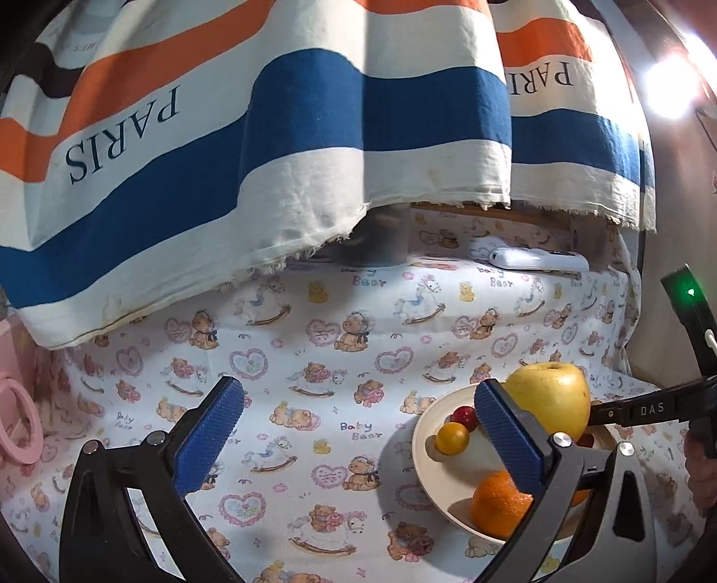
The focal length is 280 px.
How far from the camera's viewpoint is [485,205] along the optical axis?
16.5 centimetres

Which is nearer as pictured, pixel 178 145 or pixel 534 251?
pixel 178 145

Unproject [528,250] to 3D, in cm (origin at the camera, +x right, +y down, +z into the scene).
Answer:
(18.6, -5.3, 25.4)

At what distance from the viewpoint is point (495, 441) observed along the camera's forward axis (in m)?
0.08

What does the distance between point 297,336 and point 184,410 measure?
0.15 m

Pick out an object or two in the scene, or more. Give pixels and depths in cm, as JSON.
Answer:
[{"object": "striped fabric", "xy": [269, 148], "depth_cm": 11.1}]

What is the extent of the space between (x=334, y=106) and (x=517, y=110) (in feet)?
0.91

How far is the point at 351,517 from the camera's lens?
0.478ft

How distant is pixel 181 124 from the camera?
13.7 centimetres

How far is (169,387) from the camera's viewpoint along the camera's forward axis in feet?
0.72

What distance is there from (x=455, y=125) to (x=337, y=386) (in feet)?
0.79

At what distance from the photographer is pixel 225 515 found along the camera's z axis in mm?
134

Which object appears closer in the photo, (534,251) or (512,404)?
(512,404)

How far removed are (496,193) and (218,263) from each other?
0.19 m

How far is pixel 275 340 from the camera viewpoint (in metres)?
0.22

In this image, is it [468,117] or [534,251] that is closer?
[468,117]

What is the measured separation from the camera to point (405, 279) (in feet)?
0.76

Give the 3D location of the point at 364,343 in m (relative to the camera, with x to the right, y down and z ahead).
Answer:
(0.006, 0.038, 0.236)
